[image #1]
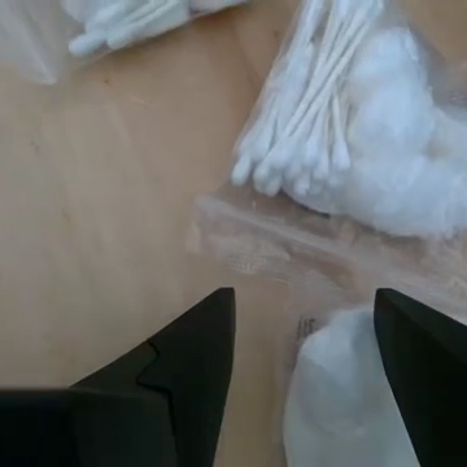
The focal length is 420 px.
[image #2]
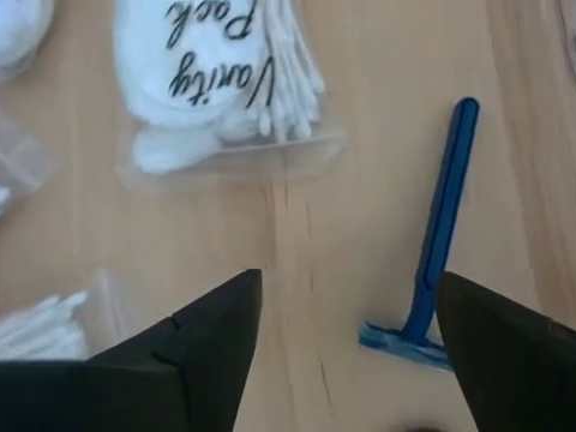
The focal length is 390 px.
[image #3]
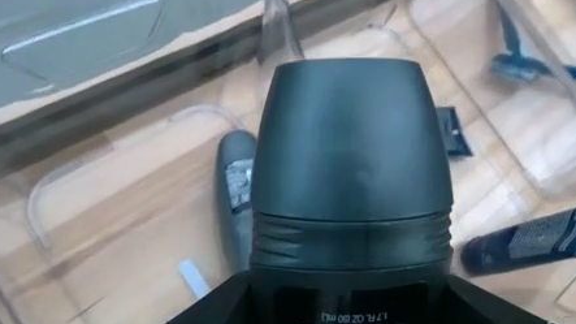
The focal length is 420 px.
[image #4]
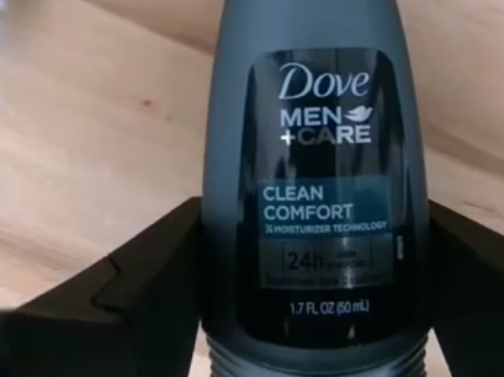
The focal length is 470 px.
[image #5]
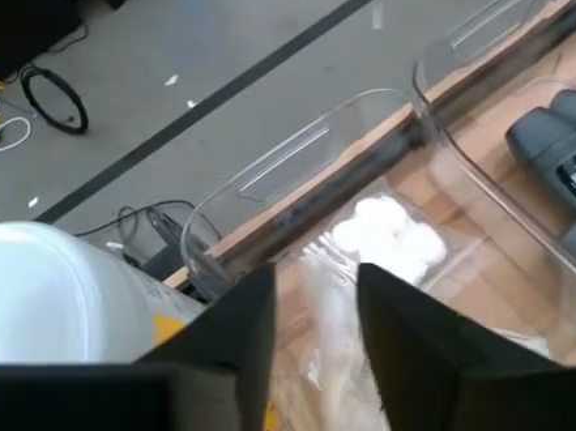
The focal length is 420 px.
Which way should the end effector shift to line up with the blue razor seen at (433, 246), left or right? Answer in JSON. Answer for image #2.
{"result": "right"}
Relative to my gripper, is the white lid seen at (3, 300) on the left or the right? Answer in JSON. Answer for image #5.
{"result": "left"}
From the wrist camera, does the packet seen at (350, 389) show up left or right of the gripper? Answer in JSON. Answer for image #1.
{"result": "right"}
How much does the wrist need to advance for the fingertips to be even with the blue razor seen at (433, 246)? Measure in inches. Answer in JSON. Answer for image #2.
{"result_in": 1.9}
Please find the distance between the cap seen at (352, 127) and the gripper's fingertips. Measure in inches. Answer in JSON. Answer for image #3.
{"result_in": 1.9}
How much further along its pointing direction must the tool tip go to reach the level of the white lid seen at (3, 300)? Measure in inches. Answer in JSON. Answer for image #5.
{"result_in": 0.7}
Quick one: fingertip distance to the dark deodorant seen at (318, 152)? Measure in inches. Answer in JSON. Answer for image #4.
{"result_in": 1.3}
